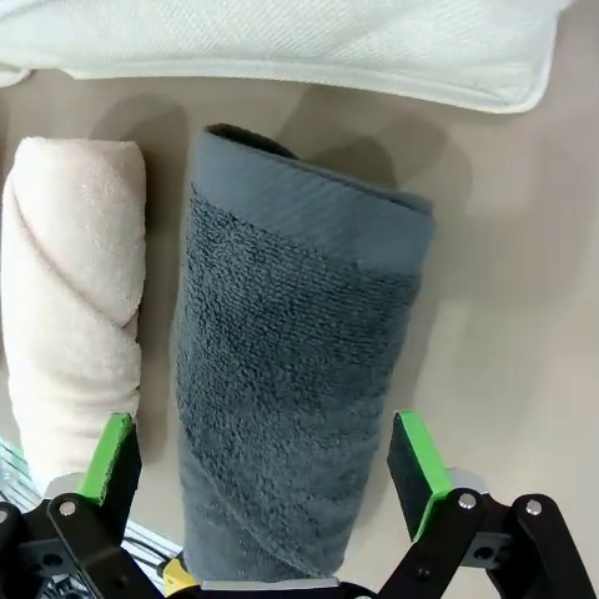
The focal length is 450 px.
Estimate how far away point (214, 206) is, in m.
0.145
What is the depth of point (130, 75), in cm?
22.5
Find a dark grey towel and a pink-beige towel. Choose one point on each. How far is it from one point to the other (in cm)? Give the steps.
Dark grey towel: pixel (286, 312), depth ≈ 14.3 cm
Pink-beige towel: pixel (75, 325), depth ≈ 20.7 cm
Gap across the image ≈ 10.1 cm
Depth gap = 20.7 − 14.3 = 6.4 cm
Straight-line distance = √(gap across the image² + depth gap²) = √(10.1² + 6.4²) = 12.0 cm
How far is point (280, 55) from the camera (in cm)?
14.9
